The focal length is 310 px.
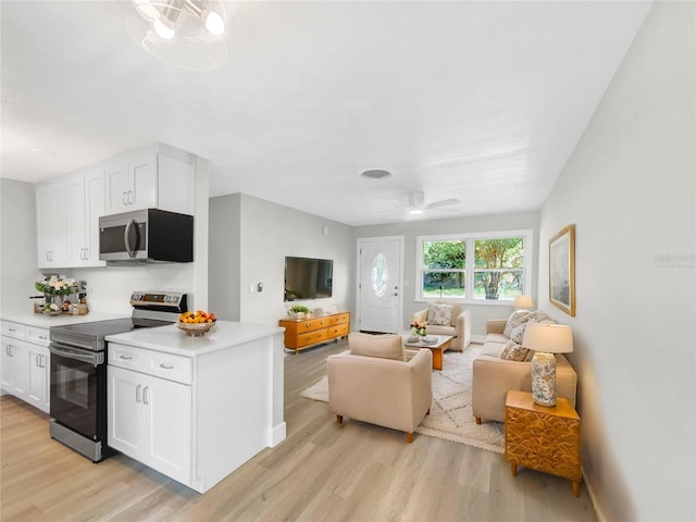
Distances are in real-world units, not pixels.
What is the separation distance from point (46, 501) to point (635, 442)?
326 centimetres

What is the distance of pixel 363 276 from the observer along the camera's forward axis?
7.35m

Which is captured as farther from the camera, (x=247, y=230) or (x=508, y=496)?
(x=247, y=230)

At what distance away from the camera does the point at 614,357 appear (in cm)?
169

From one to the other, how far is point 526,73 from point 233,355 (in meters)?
2.51

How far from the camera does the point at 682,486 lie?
3.49 ft

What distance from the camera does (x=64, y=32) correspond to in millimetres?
1447

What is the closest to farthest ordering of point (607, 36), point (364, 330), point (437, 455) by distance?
point (607, 36) → point (437, 455) → point (364, 330)

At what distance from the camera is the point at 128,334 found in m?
2.33

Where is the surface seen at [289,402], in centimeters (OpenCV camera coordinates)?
(-62, 152, 336)

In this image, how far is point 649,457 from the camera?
1.27m

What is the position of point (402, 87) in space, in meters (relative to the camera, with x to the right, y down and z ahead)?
(0.33, -1.04, 1.87)

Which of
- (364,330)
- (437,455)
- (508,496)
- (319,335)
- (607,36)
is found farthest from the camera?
(364,330)

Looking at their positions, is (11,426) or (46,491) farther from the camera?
(11,426)

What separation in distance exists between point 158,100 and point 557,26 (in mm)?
2254

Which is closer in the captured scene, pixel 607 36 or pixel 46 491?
pixel 607 36

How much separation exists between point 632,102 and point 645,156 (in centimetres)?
34

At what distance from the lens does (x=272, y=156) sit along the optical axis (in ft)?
9.93

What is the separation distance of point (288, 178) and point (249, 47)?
2254mm

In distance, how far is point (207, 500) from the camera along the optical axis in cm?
193

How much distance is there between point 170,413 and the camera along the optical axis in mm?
2008

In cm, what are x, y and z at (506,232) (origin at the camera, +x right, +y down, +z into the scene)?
(299, -55, 592)

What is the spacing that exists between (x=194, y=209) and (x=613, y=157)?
125 inches
